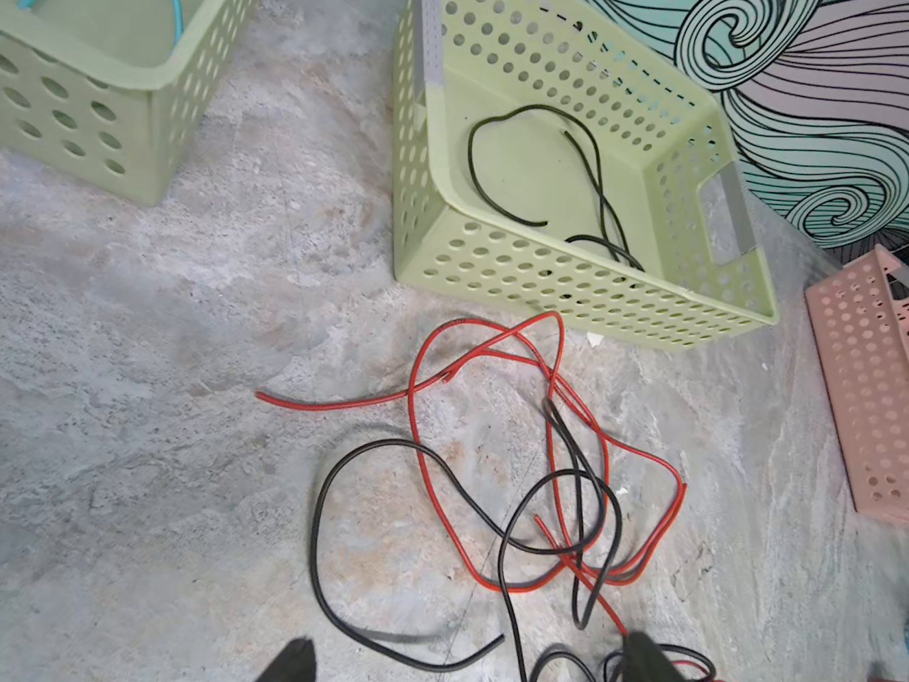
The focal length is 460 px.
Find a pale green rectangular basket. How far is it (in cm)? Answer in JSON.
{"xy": [501, 41], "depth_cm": 34.6}
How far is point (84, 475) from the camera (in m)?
0.18
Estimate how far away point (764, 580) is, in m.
0.38
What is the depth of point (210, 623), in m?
0.19
